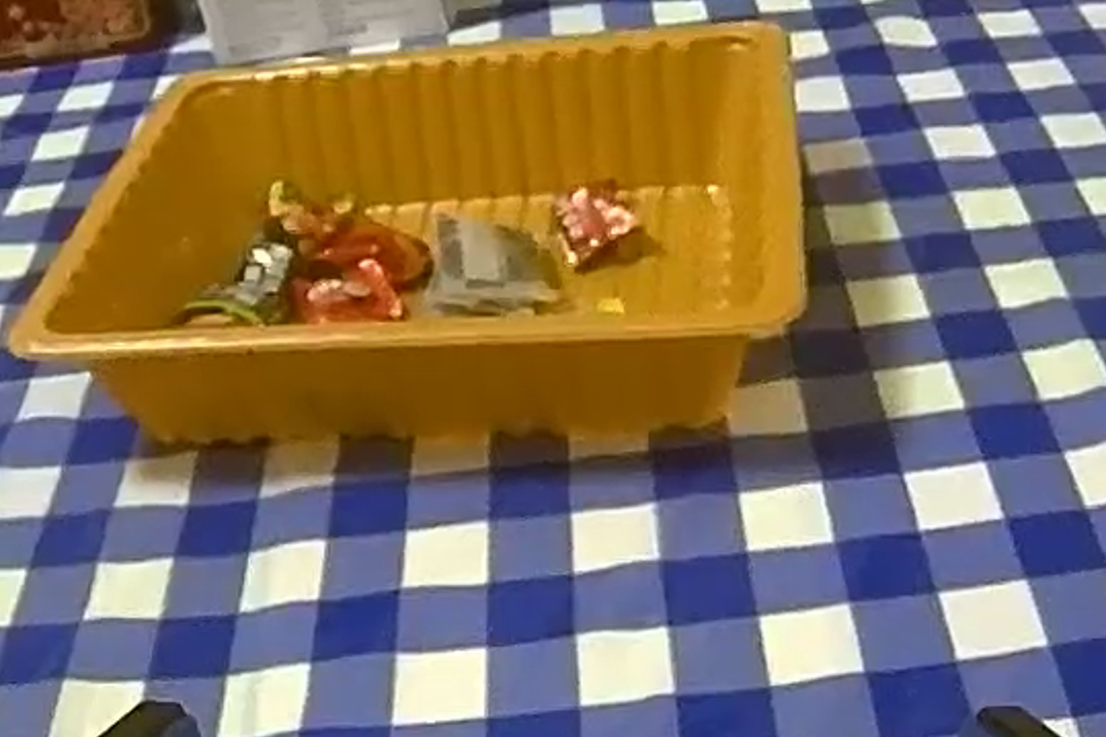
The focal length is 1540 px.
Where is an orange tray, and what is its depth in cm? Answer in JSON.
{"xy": [680, 115], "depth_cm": 64.4}
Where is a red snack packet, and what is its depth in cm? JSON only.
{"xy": [587, 216], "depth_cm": 63.0}
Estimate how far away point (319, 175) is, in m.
0.68
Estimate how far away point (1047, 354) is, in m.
0.54
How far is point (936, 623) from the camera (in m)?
0.44
